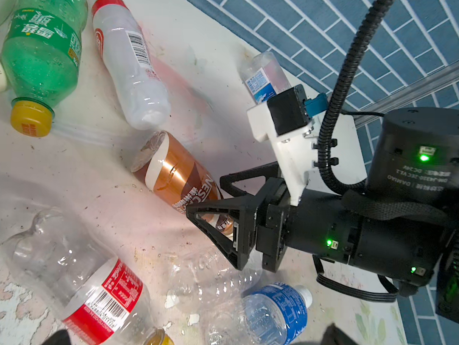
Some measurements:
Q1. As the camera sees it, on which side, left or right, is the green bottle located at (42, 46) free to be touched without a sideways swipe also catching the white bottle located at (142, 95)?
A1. left

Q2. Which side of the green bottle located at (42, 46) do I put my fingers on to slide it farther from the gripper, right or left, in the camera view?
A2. right

